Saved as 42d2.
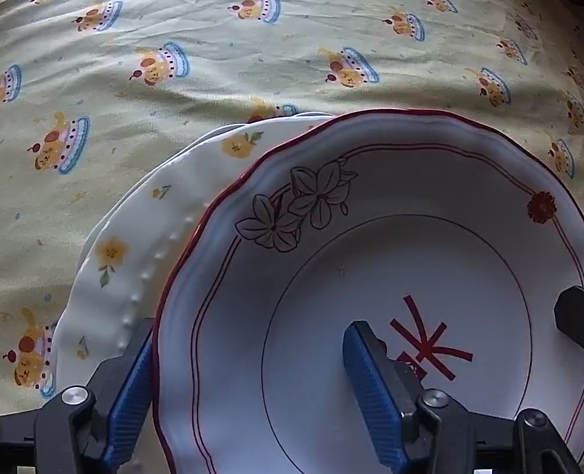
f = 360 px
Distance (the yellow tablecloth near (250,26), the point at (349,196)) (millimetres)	158
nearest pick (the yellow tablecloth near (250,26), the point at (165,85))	point at (165,85)
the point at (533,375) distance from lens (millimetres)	117
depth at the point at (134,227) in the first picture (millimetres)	117
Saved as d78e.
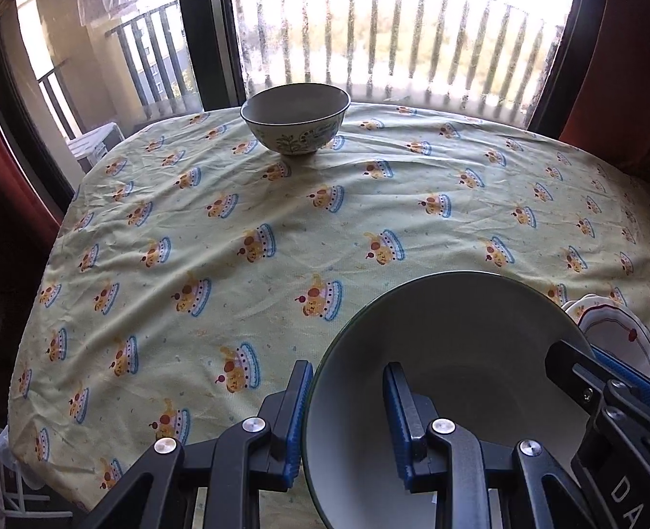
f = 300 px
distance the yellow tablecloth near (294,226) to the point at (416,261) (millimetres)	116
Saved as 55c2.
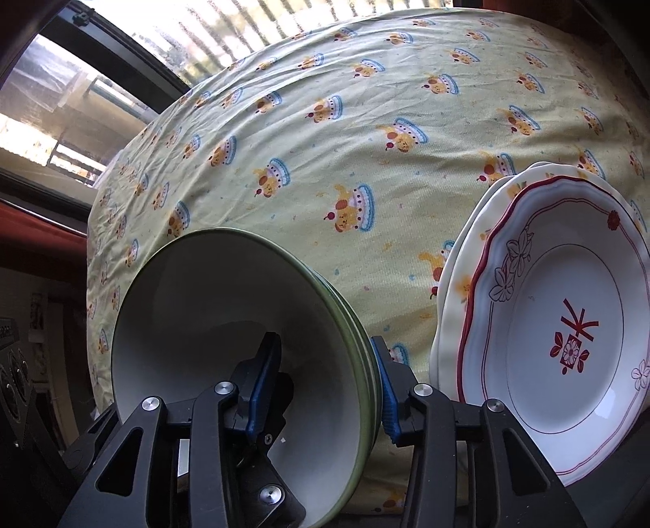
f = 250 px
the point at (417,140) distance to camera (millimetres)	159
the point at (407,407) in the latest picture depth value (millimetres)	70
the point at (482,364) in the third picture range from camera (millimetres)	84
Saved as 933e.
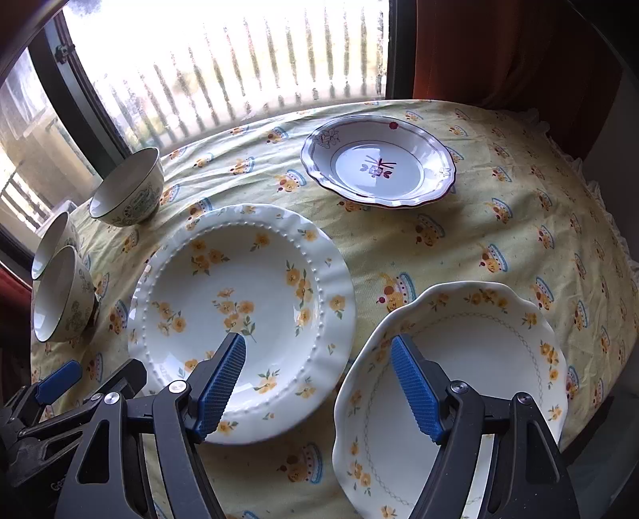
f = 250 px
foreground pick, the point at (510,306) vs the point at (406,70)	point at (510,306)
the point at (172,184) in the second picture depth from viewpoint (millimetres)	327
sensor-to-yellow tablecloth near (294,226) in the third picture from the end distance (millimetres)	276
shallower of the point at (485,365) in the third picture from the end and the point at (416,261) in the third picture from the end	point at (485,365) in the third picture from the end
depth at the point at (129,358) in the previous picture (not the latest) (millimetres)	96
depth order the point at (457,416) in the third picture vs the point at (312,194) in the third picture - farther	point at (312,194) in the third picture
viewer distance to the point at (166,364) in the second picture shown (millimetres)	207
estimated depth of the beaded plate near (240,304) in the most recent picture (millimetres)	202
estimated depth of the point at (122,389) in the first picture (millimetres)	76
